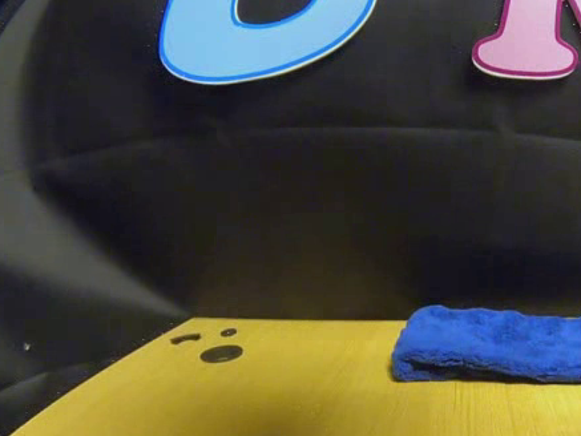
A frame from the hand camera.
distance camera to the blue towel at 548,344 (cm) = 32.0
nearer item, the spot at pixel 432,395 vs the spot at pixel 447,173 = spot at pixel 432,395
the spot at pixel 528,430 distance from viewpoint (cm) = 21.6
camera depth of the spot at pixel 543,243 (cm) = 37.8
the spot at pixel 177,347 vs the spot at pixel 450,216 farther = spot at pixel 177,347
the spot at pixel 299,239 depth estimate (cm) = 48.6
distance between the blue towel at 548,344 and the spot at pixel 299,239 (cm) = 29.9
